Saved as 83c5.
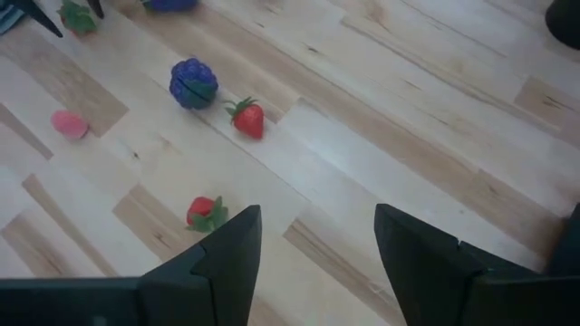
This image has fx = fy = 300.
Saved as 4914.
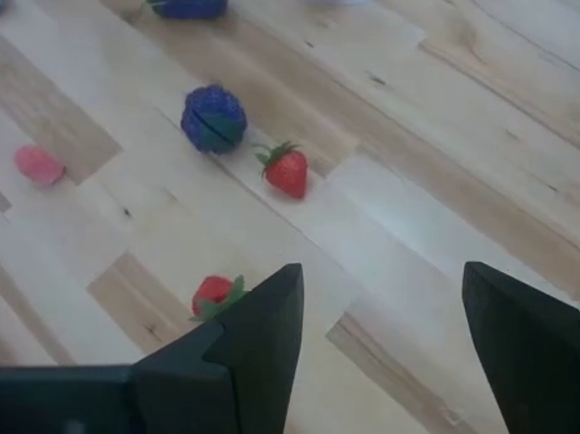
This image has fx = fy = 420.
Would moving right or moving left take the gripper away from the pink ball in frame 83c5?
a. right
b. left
a. right
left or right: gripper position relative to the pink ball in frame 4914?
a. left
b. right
b. right
